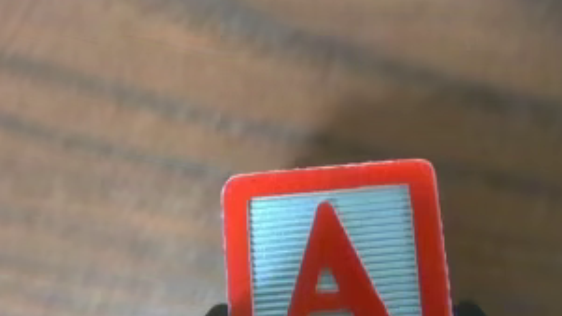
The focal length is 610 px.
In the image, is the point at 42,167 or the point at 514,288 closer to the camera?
the point at 514,288

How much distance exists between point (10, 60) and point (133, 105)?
30 mm

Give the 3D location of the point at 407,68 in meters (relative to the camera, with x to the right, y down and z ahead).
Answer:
(0.024, -0.017, 0.114)

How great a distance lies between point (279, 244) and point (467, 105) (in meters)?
0.05

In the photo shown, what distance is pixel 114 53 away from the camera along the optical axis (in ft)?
0.42

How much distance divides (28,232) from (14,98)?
0.03 m

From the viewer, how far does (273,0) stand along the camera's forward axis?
4.76 inches

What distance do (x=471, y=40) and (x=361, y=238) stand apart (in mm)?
51

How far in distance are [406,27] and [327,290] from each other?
0.06 meters

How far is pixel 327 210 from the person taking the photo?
0.08 m

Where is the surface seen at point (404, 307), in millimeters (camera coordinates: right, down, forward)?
(16, 20, 80)

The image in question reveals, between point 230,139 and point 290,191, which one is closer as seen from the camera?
point 290,191

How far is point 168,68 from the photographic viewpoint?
0.406 feet

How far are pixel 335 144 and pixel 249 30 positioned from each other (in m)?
0.03

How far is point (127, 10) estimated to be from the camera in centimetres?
12.7

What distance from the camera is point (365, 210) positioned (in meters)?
0.08

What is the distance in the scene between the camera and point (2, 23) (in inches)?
5.25

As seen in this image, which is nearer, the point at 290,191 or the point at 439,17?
the point at 290,191

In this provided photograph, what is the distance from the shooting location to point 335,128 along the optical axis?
115 millimetres

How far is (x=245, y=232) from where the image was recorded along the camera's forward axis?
86mm

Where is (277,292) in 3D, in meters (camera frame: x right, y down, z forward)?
(0.000, 0.018, 0.084)
